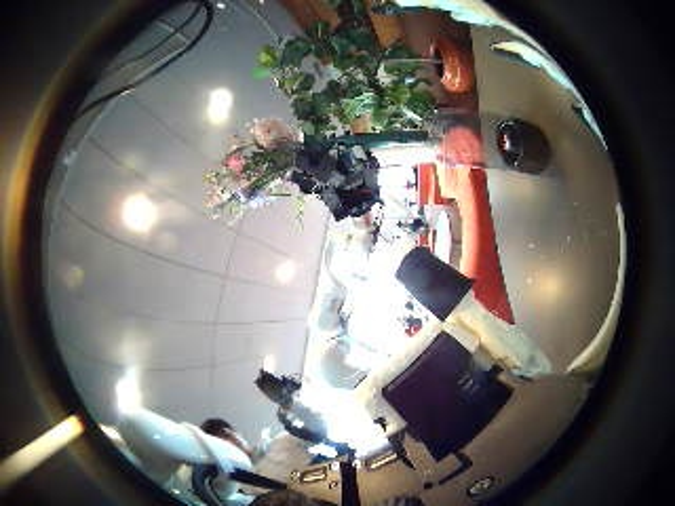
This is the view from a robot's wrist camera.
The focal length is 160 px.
So how far away from us is the surface at (254,279) in this picture?
6.1 feet.

Would the surface at (193,213) be farther from the viewpoint than the surface at (271,329)? Return a boolean.
False

how far behind the surface at (332,201), depth-wise, is the surface at (207,237)?
3.0 feet.

What is the true 3D distance from the surface at (285,329) to the surface at (247,195)?
8.5 feet.

How far away does the surface at (285,329) sit from the point where this was shot?
7.9 feet.

How far into the scene is the surface at (247,195), counting from the camera?
1.1 feet.

